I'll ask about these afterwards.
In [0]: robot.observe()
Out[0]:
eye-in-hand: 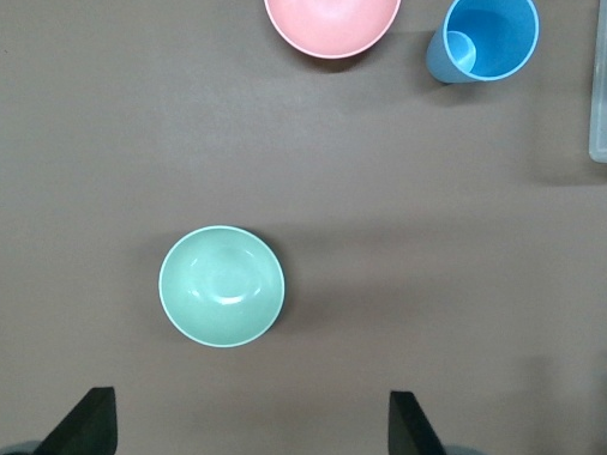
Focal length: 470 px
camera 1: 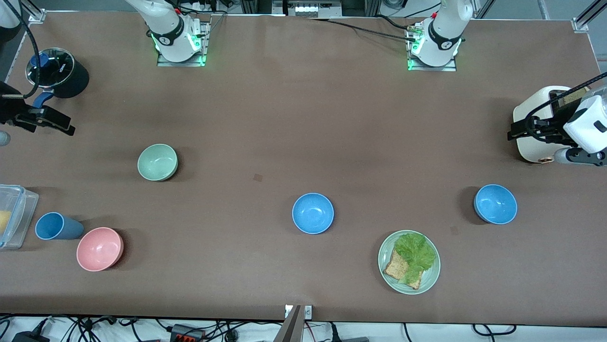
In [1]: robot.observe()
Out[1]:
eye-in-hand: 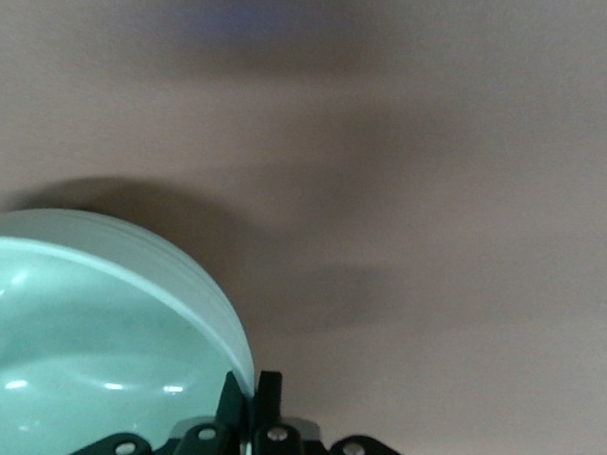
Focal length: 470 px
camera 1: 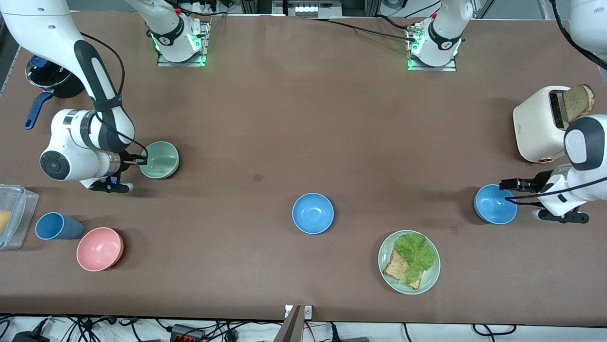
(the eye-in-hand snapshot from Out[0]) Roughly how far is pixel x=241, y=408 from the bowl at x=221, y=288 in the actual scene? 15.9 cm
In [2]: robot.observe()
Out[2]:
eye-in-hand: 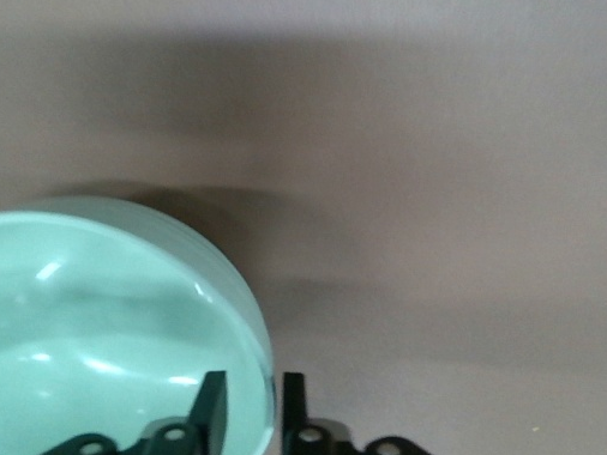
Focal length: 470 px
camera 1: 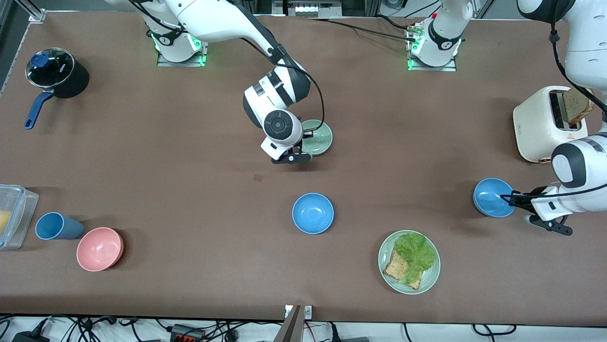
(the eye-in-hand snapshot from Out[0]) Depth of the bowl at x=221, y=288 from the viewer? 54.2 cm
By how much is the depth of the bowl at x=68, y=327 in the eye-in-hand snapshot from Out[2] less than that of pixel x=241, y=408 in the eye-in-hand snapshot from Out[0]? 37.1 cm
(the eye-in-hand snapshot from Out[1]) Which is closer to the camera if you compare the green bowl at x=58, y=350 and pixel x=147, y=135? pixel x=147, y=135
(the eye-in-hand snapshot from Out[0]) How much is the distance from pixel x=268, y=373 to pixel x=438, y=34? 41.8 cm
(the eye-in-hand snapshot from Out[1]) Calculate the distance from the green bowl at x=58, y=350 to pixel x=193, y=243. 7.2 cm
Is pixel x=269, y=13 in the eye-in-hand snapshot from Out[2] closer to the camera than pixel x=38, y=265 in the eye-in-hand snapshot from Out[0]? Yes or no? yes
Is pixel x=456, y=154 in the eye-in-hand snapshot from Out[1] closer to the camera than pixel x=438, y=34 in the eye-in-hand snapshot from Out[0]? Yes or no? yes
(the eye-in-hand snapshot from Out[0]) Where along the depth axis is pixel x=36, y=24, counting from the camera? 49.9 cm
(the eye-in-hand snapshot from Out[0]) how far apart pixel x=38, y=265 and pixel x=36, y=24 27.3 cm
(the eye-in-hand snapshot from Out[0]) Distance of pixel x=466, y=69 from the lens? 51.1 cm
